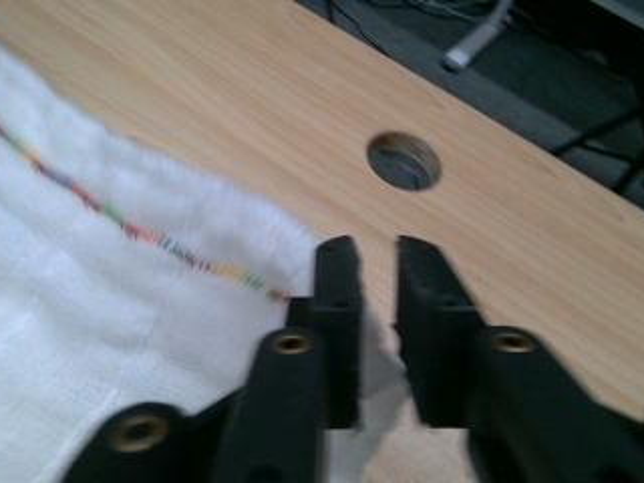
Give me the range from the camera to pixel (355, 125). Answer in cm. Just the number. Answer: 28.1
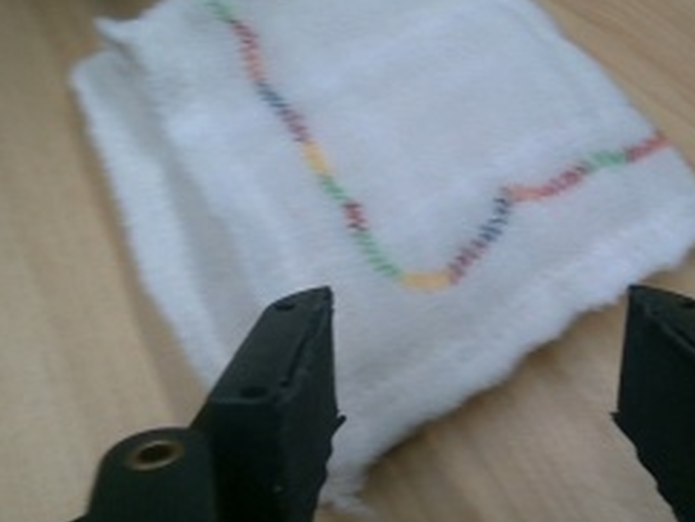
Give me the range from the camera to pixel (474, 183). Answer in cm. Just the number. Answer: 14.1
